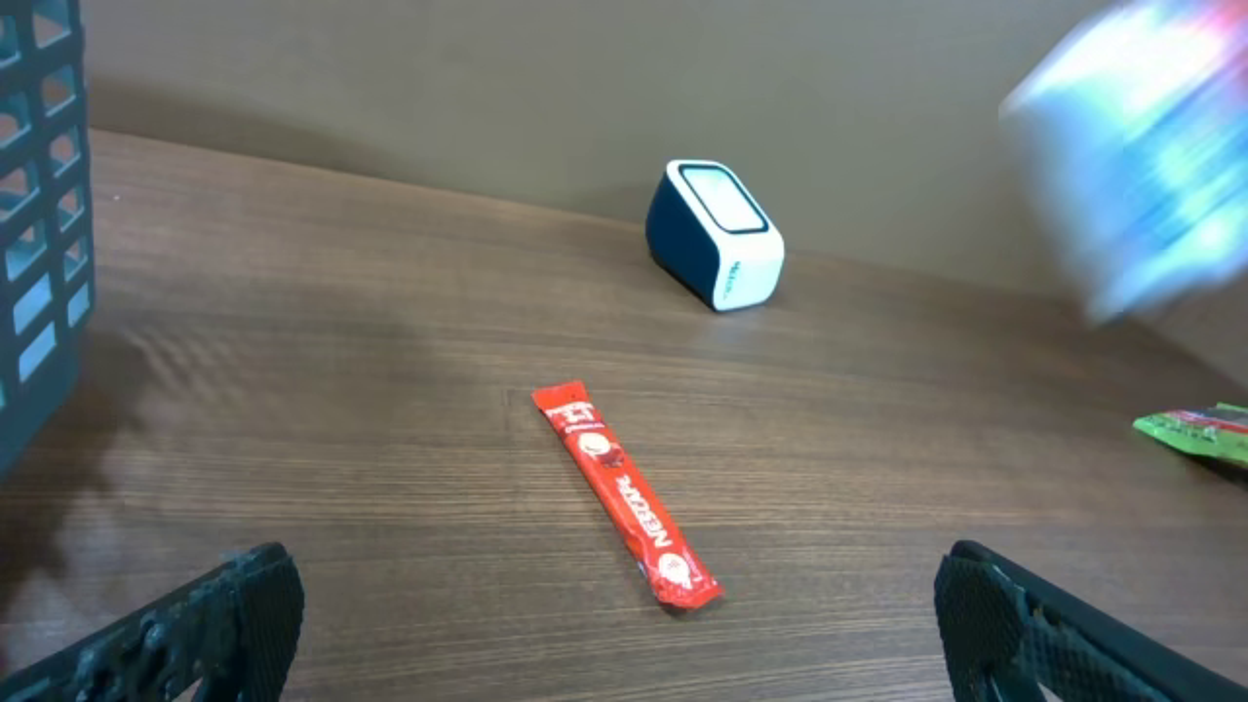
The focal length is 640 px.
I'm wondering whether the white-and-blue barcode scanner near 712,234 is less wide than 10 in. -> yes
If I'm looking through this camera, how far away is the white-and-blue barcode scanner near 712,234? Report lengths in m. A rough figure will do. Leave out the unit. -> 0.52
